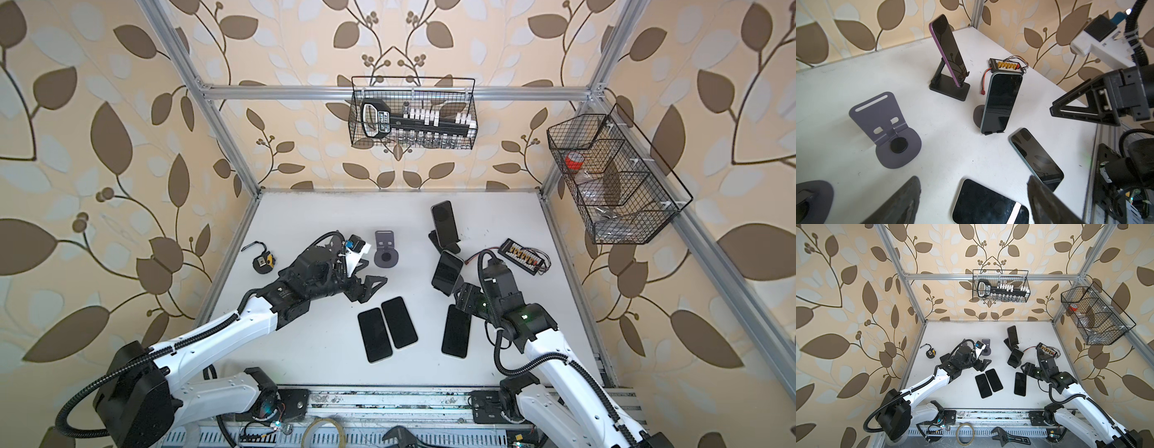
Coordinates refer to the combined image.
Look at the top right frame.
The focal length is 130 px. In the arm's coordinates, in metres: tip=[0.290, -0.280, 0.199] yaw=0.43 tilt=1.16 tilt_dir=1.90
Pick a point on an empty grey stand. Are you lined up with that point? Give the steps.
Empty grey stand: pixel (889, 123)
Where the gripper would land if lowered vertically: (952, 206)
Offset right in the image ≈ -0.129 m
Offset up in the image ≈ 0.108 m
Image right, in the arm's axes = (cos(yaw), sin(yaw)) = (cos(0.43), sin(0.43)) = (0.909, 0.417)
Image up, in the arm's axes = (-sin(yaw), cos(yaw)) = (-0.417, 0.909)
Move = offset right × image right + offset up × image up = -0.129 × (0.909, 0.417) + 0.108 × (-0.417, 0.909) = (-0.162, 0.044) m
New position = tip + move = (0.290, -0.280) + (-0.162, 0.044) = (0.128, -0.236) m
Length of the move = √((-0.162)² + 0.044²) = 0.168 m
Lined up (within 0.02 m)? 0.168 ≥ 0.02, so no
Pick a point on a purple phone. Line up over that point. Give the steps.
Purple phone: pixel (948, 48)
Where the gripper would land if lowered vertically: (952, 206)
Offset right in the image ≈ -0.046 m
Offset up in the image ≈ 0.271 m
Image right, in the arm's axes = (cos(yaw), sin(yaw)) = (cos(0.43), sin(0.43)) = (0.909, 0.417)
Image up, in the arm's axes = (-sin(yaw), cos(yaw)) = (-0.417, 0.909)
Move = offset right × image right + offset up × image up = -0.046 × (0.909, 0.417) + 0.271 × (-0.417, 0.909) = (-0.155, 0.227) m
New position = tip + move = (0.290, -0.280) + (-0.155, 0.227) = (0.135, -0.053) m
Length of the move = √((-0.155)² + 0.227²) = 0.275 m
Already lined up (within 0.02 m)? 0.275 ≥ 0.02, so no
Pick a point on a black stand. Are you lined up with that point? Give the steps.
Black stand: pixel (951, 87)
Where the gripper would land if lowered vertically: (952, 206)
Offset right in the image ≈ -0.035 m
Offset up in the image ≈ 0.282 m
Image right, in the arm's axes = (cos(yaw), sin(yaw)) = (cos(0.43), sin(0.43)) = (0.909, 0.417)
Image up, in the arm's axes = (-sin(yaw), cos(yaw)) = (-0.417, 0.909)
Move = offset right × image right + offset up × image up = -0.035 × (0.909, 0.417) + 0.282 × (-0.417, 0.909) = (-0.149, 0.242) m
New position = tip + move = (0.290, -0.280) + (-0.149, 0.242) = (0.141, -0.038) m
Length of the move = √((-0.149)² + 0.242²) = 0.284 m
Lined up (within 0.02 m)? 0.284 ≥ 0.02, so no
